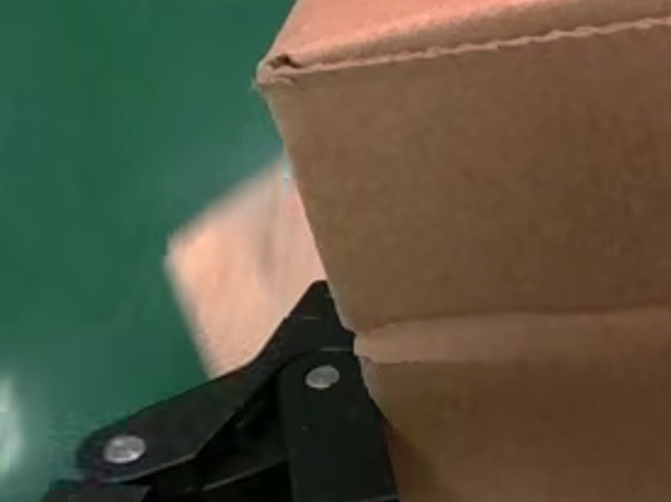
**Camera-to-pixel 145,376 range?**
Approximately 61.2 cm.

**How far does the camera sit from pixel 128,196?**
60.7 cm, roughly.

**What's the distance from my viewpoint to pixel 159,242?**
60.2 cm from the camera.

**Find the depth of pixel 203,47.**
58.6 cm from the camera.

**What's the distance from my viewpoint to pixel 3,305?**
Approximately 63.8 cm.

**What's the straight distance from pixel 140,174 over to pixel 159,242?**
About 3.8 cm, straight-line.

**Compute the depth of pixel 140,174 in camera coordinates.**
It's about 60.3 cm away.

